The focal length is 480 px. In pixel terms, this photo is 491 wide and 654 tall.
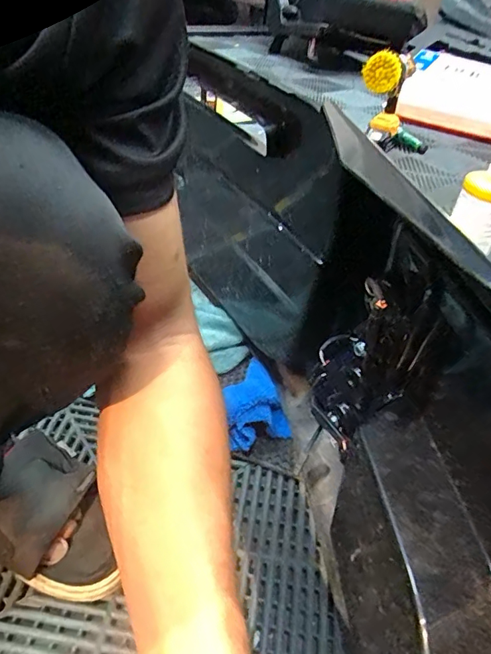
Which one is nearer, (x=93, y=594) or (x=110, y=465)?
(x=110, y=465)

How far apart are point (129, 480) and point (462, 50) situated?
2.689 meters

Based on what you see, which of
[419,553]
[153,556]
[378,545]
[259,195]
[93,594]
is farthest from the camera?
[259,195]

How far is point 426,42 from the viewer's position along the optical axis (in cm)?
210.5

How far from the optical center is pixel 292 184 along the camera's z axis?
50.1 centimetres

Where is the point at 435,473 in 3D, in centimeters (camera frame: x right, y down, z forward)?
(12.6, 9.8, 32.0)

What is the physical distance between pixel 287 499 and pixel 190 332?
297 millimetres

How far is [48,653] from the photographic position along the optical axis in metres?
0.409

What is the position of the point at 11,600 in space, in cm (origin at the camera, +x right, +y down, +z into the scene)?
(-21.2, 24.8, 43.5)

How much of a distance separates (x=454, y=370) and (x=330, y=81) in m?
2.313

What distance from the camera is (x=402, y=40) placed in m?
2.356

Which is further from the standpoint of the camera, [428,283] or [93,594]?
[93,594]

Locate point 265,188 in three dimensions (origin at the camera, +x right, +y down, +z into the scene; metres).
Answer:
(0.023, -0.157, 0.542)

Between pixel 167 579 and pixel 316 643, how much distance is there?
0.266m

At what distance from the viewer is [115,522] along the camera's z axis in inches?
10.83

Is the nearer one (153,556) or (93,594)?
(153,556)

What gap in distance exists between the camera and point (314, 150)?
458mm

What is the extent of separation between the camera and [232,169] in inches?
23.27

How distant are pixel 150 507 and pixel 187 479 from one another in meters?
0.025

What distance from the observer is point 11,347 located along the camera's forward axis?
7.05 inches

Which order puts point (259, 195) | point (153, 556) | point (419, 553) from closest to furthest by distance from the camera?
point (153, 556), point (419, 553), point (259, 195)

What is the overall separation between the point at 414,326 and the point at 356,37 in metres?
2.498

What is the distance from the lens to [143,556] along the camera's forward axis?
0.255 metres
